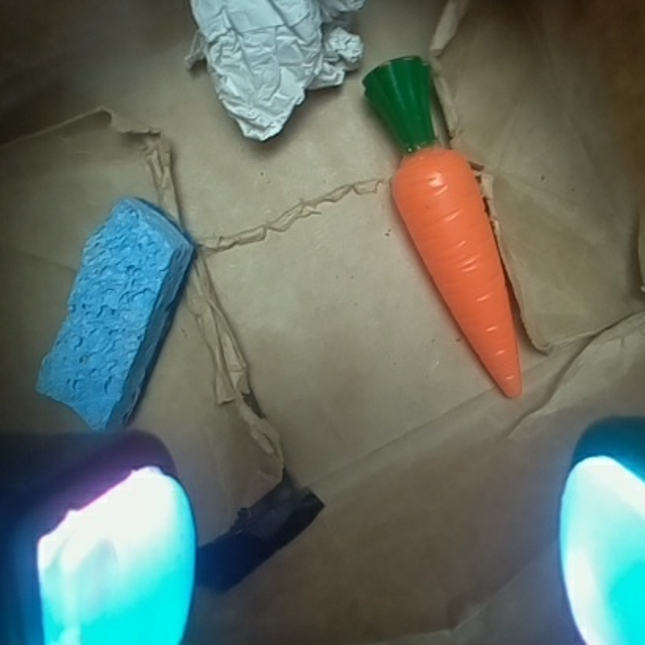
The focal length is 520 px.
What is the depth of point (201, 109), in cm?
18.4
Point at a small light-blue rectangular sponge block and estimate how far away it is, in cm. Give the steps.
Location: (137, 259)
Opposite edges: (80, 414), (155, 206)
Span in the image = sqrt((155 - 80)^2 + (414 - 206)^2) = 221 px
Physical span: about 6.9 cm
Distance from the camera = focal length * physical span / span in the image = 520 * 6.9 / 221 = 16.2 cm
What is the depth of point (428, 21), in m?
0.193
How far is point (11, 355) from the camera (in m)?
0.172
